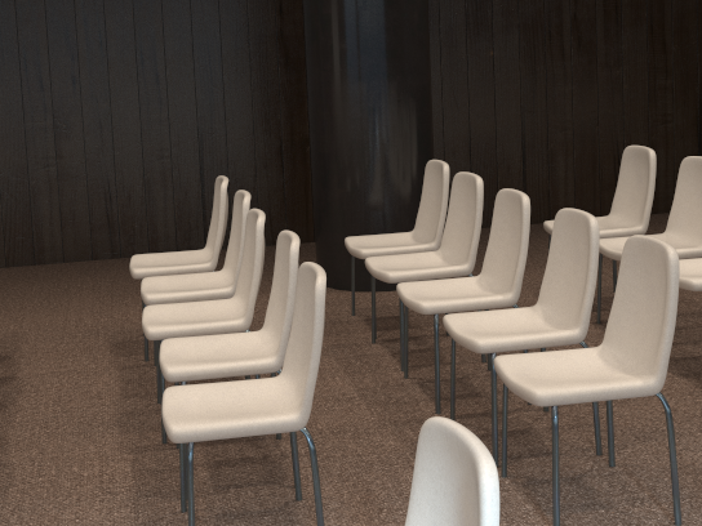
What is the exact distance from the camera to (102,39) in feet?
26.7

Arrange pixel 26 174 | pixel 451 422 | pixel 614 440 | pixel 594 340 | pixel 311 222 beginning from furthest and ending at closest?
pixel 311 222
pixel 26 174
pixel 594 340
pixel 614 440
pixel 451 422

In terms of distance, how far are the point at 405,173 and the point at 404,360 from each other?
1908 millimetres

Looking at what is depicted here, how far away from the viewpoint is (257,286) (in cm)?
473

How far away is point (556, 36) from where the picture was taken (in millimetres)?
8954

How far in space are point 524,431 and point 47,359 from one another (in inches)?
103

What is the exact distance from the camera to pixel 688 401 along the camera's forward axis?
5059 millimetres

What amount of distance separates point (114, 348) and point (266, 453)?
5.94ft

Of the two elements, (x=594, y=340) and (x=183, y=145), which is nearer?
(x=594, y=340)

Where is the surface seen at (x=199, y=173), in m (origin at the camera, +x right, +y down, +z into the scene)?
(-1.15, -0.68, 8.51)

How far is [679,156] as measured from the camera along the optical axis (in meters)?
9.39

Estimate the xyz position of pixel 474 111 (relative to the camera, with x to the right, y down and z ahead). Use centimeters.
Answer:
(96, -119, 892)

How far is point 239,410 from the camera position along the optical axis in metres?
3.73

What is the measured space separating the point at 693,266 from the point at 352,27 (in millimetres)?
2521

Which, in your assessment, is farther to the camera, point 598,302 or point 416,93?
point 416,93

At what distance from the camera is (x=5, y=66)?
8.02m

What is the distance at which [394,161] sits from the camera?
7022mm

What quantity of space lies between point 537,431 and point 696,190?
198 cm

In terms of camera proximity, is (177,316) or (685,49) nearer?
(177,316)

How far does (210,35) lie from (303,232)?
1685 mm

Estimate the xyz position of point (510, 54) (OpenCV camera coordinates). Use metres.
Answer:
(1.25, -1.64, 8.90)

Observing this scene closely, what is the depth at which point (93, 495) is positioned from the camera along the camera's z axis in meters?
4.23

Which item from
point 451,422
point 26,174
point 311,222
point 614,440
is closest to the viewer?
point 451,422
